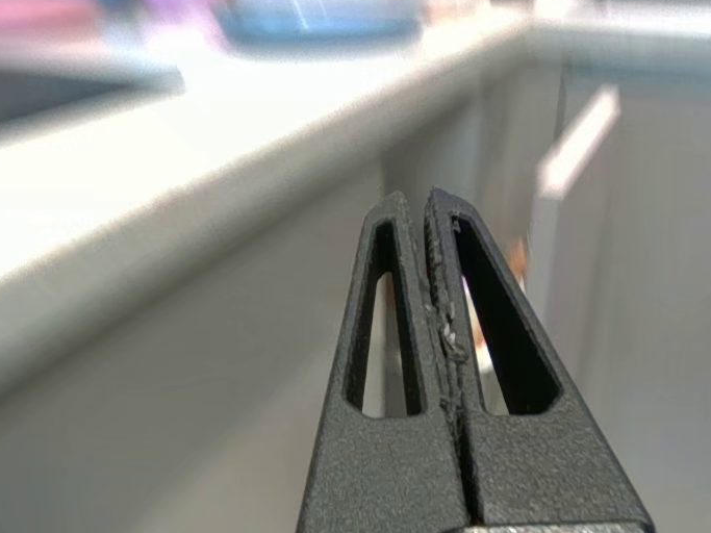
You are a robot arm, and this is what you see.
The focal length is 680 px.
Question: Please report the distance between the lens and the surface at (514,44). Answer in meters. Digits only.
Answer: 0.721

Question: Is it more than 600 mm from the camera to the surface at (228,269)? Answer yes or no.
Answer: No.

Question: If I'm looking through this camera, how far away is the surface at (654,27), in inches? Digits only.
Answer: 27.4

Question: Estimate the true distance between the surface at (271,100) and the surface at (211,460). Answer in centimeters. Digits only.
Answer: 22.4

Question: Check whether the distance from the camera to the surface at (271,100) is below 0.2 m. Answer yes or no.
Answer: No.

